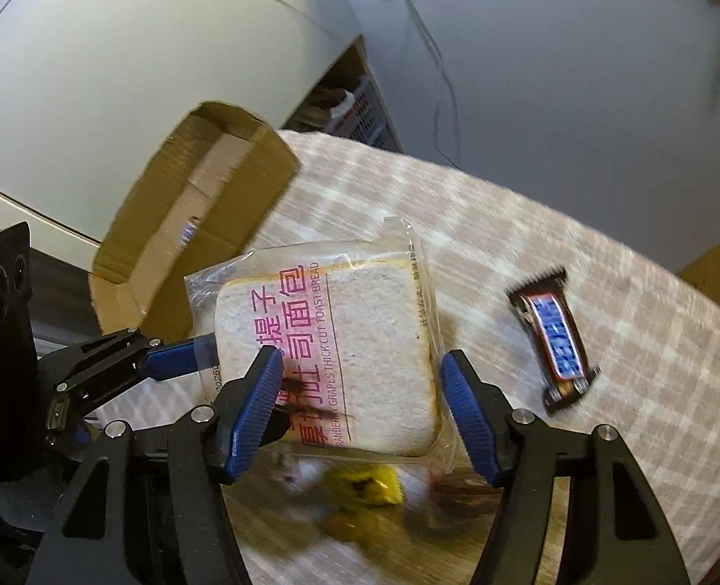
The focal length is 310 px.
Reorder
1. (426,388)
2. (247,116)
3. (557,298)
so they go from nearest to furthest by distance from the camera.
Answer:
(426,388), (557,298), (247,116)

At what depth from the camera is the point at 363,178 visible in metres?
0.243

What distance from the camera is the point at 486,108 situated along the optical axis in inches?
21.61

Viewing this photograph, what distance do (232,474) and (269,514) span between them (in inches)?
7.71

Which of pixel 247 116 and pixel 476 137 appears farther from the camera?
pixel 476 137

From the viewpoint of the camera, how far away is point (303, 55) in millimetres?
437

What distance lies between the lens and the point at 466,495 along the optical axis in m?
0.160

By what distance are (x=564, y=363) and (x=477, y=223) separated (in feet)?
0.363

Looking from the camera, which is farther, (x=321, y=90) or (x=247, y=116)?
(x=321, y=90)

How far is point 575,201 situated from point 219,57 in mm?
827

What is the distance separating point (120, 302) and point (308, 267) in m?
0.321

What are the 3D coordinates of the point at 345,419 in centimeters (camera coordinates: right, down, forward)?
(-0.5, 5.0, 11.6)

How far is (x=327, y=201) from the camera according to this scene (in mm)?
250

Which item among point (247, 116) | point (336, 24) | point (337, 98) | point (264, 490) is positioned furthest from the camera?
point (337, 98)

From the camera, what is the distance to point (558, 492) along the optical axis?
140mm

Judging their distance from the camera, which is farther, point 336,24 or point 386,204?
point 336,24

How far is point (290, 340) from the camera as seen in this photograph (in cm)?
12.2

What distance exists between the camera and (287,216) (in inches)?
10.27

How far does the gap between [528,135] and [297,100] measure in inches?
19.29

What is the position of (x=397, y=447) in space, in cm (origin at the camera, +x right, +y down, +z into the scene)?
(1.4, 6.0, 10.9)

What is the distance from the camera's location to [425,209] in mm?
219

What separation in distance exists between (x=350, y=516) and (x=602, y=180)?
2.482 ft

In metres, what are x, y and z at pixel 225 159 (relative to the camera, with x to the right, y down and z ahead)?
(-0.155, -0.151, 0.311)
